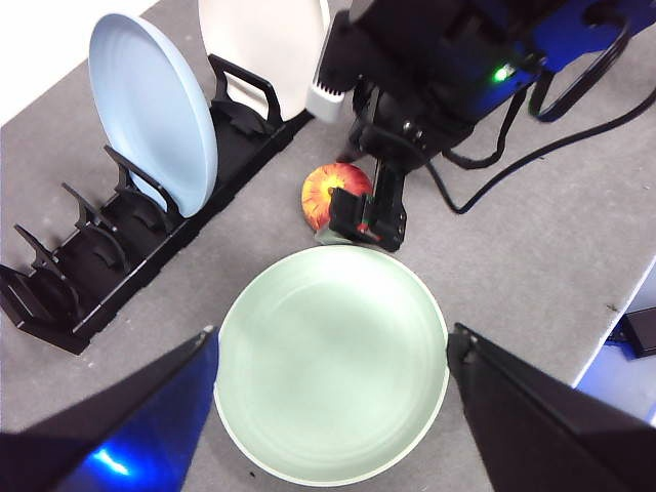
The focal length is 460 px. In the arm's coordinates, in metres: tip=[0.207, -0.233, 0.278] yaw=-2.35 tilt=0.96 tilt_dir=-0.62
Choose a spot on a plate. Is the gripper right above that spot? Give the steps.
Plate: pixel (331, 386)
Going straight down, the gripper lands at: (414, 475)
Offset right in the picture ~ -0.063 m
Offset up in the picture ~ 0.068 m
Picture right, in the arm's axes = (cos(yaw), sin(yaw)) = (cos(-2.35), sin(-2.35)) = (-0.703, -0.711)
Picture up, in the arm's axes = (-sin(yaw), cos(yaw)) = (0.711, -0.703)
Move = offset right * picture right + offset up * picture up = -0.063 * (-0.703, -0.711) + 0.068 * (0.711, -0.703) = (0.093, -0.003) m
Goal = tip + move = (0.207, -0.233) + (0.093, -0.003) = (0.300, -0.236) m
Length of the move = sqrt(0.093**2 + (-0.003)**2) = 0.093 m
Lined up (within 0.02 m)? 0.093 >= 0.02, so no
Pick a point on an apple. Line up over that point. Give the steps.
Apple: pixel (338, 174)
Going straight down, the gripper lands at: (414, 475)
Offset right in the picture ~ -0.040 m
Offset up in the picture ~ 0.243 m
Picture right, in the arm's axes = (cos(yaw), sin(yaw)) = (cos(-2.35), sin(-2.35)) = (-0.703, -0.711)
Picture up, in the arm's axes = (-sin(yaw), cos(yaw)) = (0.711, -0.703)
Move = offset right * picture right + offset up * picture up = -0.040 * (-0.703, -0.711) + 0.243 * (0.711, -0.703) = (0.201, -0.142) m
Goal = tip + move = (0.207, -0.233) + (0.201, -0.142) = (0.408, -0.375) m
Length of the move = sqrt(0.201**2 + (-0.142)**2) = 0.246 m
Lined up before the move (within 0.02 m)? 0.246 >= 0.02, so no
